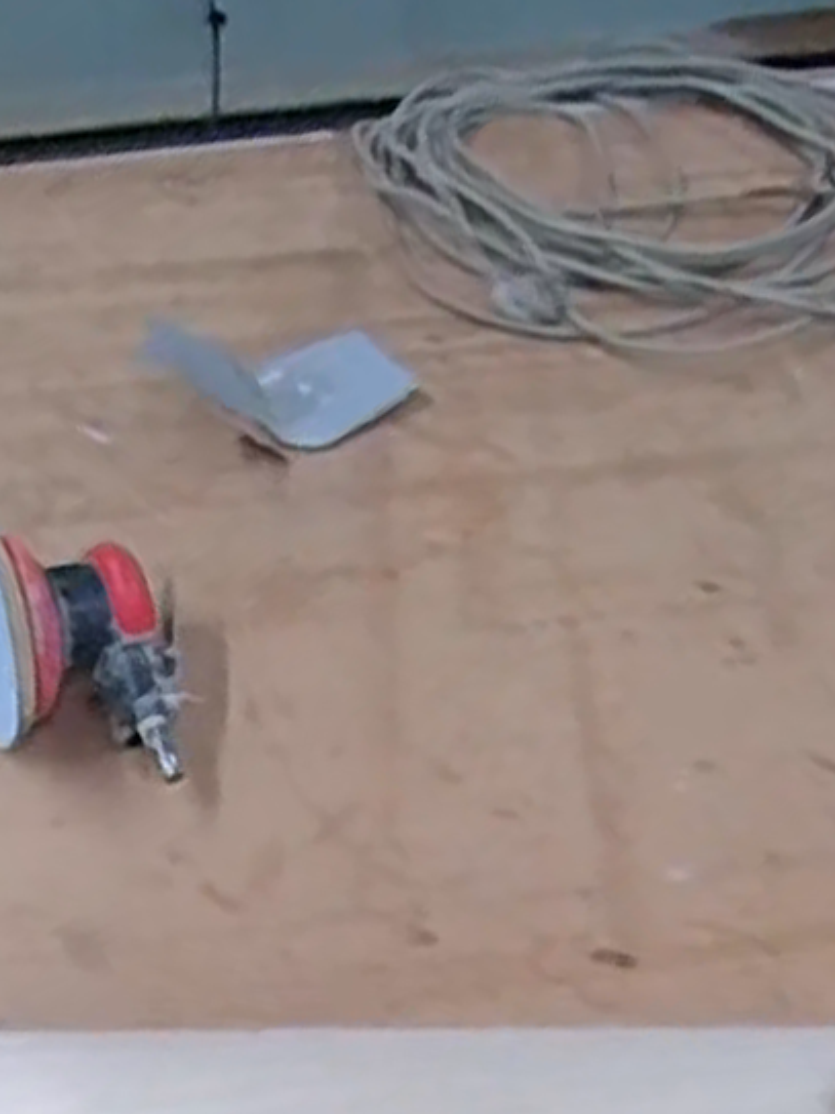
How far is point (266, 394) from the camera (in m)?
0.928
